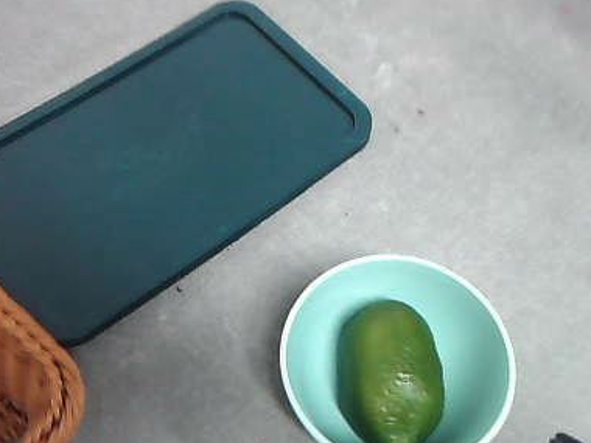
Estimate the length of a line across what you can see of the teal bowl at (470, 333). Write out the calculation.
Physical size ≈ 12.0 cm
Edge pixels: (280, 366), (514, 366)
Size in pixels = 514 − 280 = 234 px
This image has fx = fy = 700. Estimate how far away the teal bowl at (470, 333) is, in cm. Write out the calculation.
Distance from the camera = focal length × physical size / size in pixels = 700 × 12.0 / 234 = 35.9 cm
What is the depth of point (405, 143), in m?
0.49
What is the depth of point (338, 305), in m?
0.40
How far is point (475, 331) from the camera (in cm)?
38.4
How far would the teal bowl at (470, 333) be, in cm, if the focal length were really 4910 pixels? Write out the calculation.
Distance from the camera = focal length × physical size / size in pixels = 4910 × 12.0 / 234 = 251.8 cm
